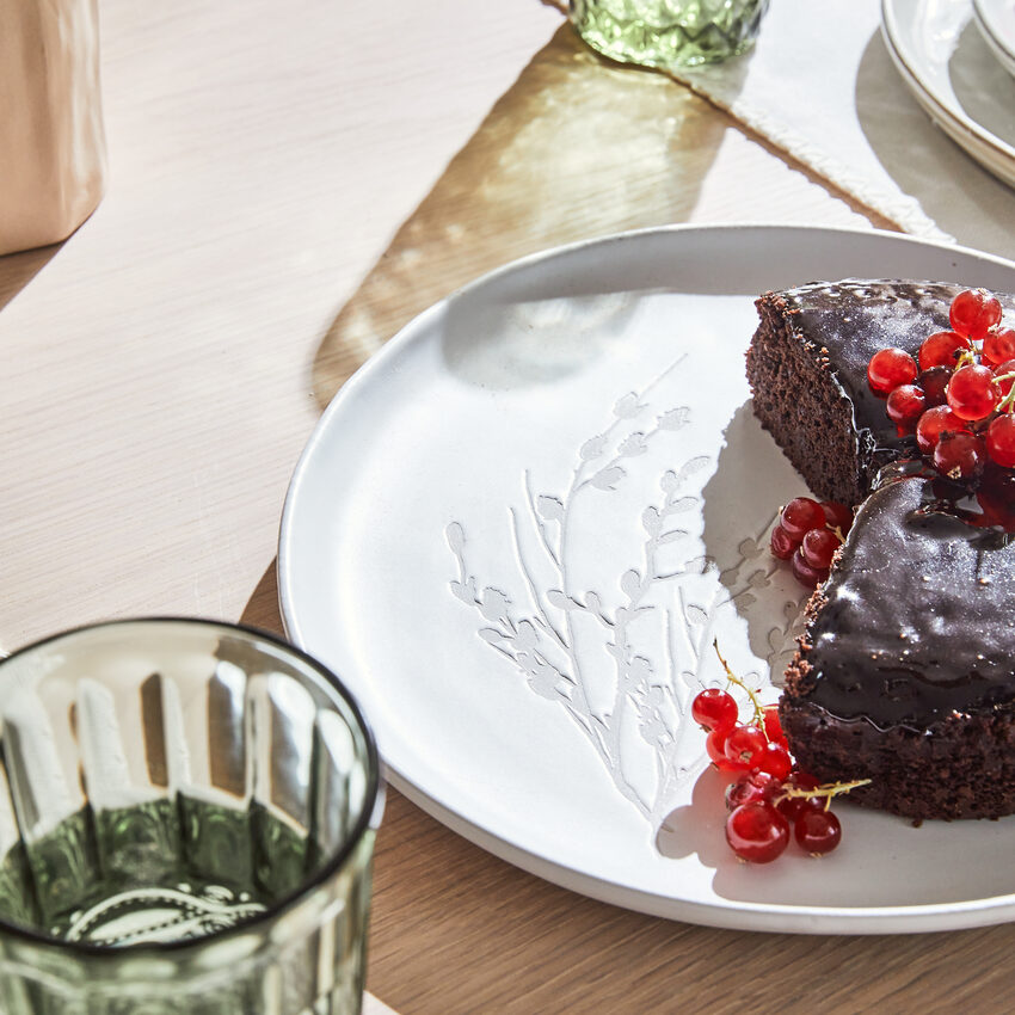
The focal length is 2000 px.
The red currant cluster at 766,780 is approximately one inch in width.
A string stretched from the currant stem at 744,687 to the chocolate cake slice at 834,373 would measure four inches.
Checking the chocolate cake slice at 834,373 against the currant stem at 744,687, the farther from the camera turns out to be the chocolate cake slice.
